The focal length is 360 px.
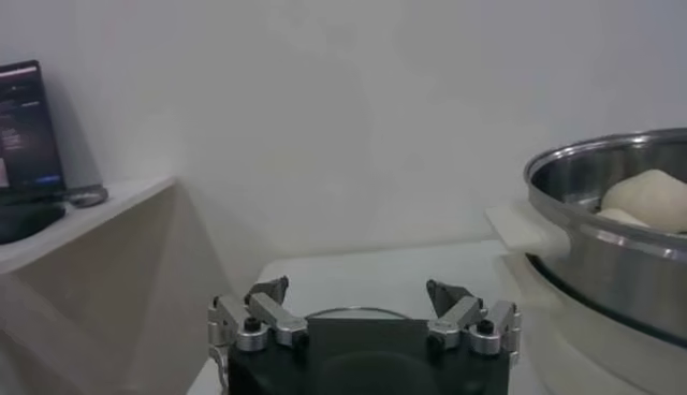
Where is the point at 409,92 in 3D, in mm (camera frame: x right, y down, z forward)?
(113, -189, 607)

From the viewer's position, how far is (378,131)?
24.92 inches

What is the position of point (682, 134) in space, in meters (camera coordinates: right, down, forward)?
(0.357, -0.072, 0.371)

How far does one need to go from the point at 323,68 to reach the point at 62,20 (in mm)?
515

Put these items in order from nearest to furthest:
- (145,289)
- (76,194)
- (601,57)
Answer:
(601,57)
(76,194)
(145,289)

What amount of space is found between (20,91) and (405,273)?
819 mm

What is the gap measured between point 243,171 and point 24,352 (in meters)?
0.87

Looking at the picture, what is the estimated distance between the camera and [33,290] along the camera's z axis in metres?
0.89

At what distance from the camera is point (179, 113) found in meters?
0.68

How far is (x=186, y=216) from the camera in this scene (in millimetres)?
749

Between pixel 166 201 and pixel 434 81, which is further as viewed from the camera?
pixel 166 201

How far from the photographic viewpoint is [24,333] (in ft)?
3.08

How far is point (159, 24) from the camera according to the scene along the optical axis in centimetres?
64.1

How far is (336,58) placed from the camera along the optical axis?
0.61 meters

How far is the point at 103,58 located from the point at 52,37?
11.1 centimetres

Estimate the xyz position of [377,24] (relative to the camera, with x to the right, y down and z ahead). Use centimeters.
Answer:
(5.6, -29.6, 58.3)

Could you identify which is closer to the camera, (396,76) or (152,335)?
(396,76)

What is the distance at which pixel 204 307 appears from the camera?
2.670 feet

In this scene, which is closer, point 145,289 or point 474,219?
point 474,219

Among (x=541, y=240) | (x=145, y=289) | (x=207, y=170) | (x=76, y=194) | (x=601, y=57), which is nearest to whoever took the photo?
(x=541, y=240)

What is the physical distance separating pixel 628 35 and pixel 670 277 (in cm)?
50.6

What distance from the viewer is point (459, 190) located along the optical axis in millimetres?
640

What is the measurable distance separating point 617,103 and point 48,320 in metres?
1.34
